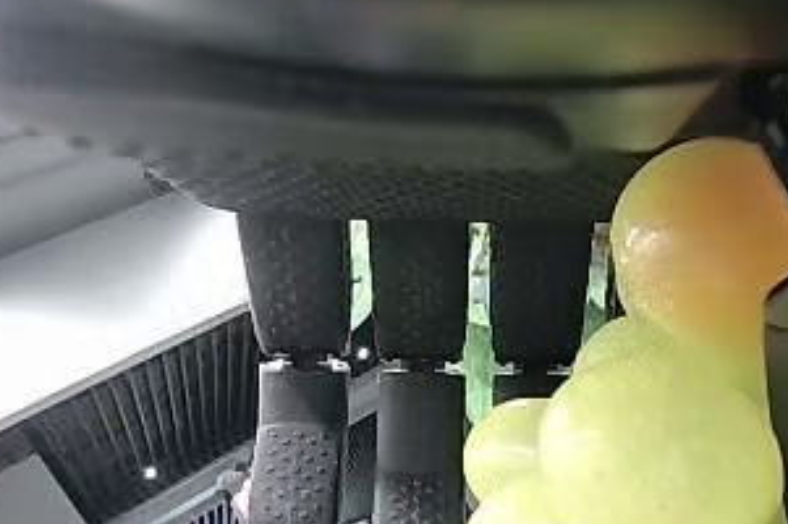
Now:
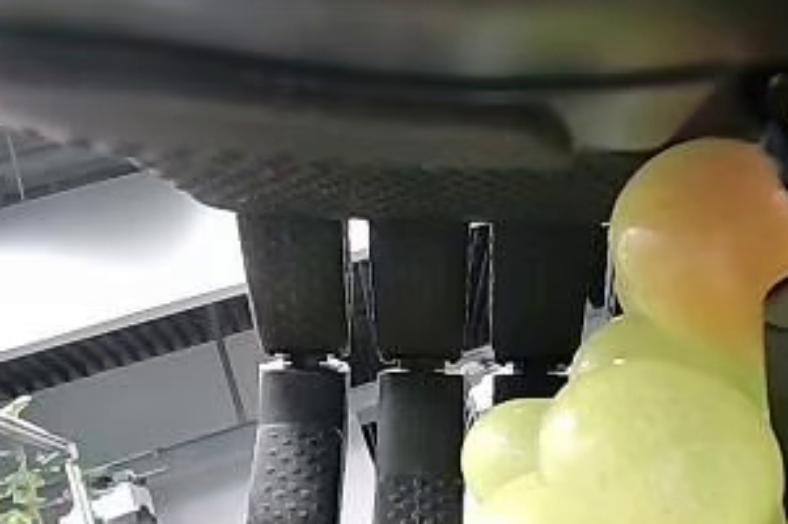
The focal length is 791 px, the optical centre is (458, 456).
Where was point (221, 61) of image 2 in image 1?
on the gripper
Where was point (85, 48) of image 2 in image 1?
on the gripper
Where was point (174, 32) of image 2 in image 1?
on the gripper
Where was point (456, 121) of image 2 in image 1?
on the gripper
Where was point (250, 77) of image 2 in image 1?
on the gripper
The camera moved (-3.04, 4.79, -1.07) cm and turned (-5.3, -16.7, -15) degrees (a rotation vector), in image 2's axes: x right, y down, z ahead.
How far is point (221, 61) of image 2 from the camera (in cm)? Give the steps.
In image 1: it moves with the camera, so can't triangulate
Estimated depth ~ 5.5 cm
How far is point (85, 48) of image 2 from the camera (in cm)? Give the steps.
In image 1: it moves with the camera, so can't triangulate
Estimated depth ~ 5.3 cm
